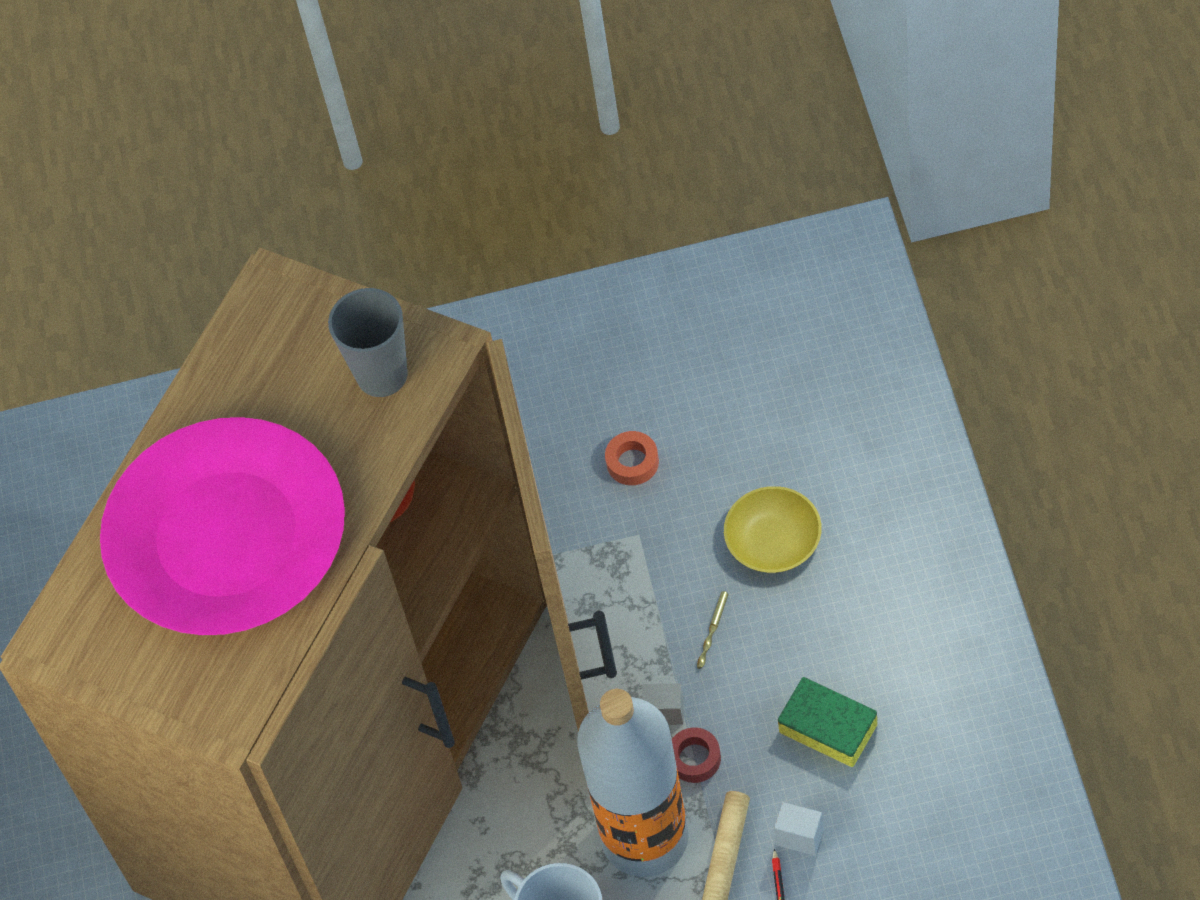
Kindly provide the distance between the plate at (222, 526) and point (376, 618).

around 0.16 meters

Could you figure out which of the bottle at (633, 784) and point (1197, 193) is farther away?

point (1197, 193)

i need the depth for the plate at (222, 526)

around 2.77 meters

What's the depth of point (202, 507) in this frame?

around 2.78 meters

Quick one: depth of point (376, 618)?

around 2.79 meters

Give me the depth of point (413, 297).

around 4.47 meters

Point (417, 479) — depth?

around 3.07 meters

